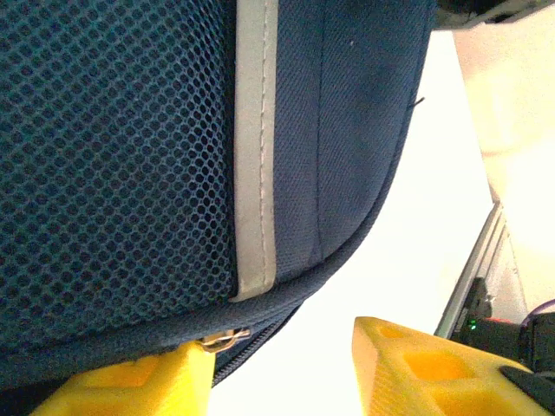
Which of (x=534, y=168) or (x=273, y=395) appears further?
(x=534, y=168)

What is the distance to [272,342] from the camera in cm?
21.4

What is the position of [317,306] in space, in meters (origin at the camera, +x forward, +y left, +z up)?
(0.247, -0.029, -0.072)

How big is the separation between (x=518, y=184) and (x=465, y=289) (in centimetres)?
28.0

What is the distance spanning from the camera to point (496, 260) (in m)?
0.587

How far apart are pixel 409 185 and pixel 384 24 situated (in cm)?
28.4

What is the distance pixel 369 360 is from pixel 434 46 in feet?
1.624

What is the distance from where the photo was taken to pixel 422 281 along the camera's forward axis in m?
0.373

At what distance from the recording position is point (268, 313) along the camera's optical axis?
85mm

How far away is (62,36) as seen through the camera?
63 mm

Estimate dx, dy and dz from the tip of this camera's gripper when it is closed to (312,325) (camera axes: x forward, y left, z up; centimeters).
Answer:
(14.8, -2.3, -4.9)

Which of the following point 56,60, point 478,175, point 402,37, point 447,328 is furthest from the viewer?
point 478,175

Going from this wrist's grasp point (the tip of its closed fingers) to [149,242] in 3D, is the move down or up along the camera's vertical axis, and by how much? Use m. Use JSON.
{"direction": "up", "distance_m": 0.028}

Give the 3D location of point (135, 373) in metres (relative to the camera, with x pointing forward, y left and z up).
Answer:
(0.067, 0.028, -0.033)

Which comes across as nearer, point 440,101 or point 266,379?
point 266,379

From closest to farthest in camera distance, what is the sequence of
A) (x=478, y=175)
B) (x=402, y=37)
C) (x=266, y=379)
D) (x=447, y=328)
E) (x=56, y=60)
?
(x=56, y=60) < (x=402, y=37) < (x=266, y=379) < (x=447, y=328) < (x=478, y=175)

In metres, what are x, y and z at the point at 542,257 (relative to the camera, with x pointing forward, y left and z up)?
(0.650, -0.510, -0.097)

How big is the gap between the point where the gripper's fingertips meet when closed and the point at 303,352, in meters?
0.154

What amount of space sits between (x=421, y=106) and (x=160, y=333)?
0.417 metres

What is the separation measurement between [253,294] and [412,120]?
361 mm

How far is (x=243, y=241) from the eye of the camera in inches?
3.31

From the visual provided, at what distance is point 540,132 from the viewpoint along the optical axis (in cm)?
55.2

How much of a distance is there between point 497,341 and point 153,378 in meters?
0.460

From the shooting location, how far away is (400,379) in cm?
6.1

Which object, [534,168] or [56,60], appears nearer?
[56,60]

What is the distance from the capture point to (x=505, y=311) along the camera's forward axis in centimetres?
61.4

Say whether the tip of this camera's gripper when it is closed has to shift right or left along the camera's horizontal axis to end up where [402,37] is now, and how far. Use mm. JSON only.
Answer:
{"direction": "right", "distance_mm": 38}
